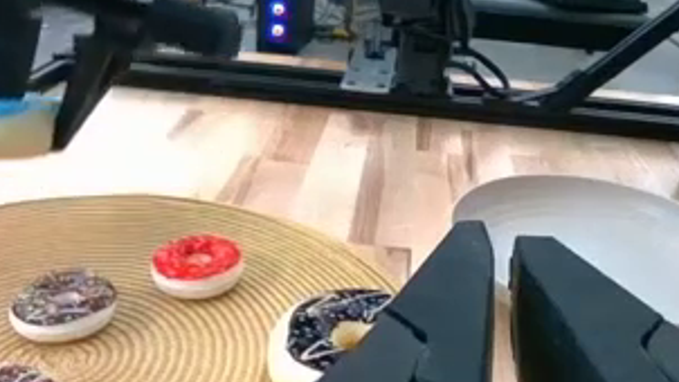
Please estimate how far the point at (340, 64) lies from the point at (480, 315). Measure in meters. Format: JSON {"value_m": 0.89}
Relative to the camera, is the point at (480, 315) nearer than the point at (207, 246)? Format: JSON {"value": true}
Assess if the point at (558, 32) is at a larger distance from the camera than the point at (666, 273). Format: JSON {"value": true}
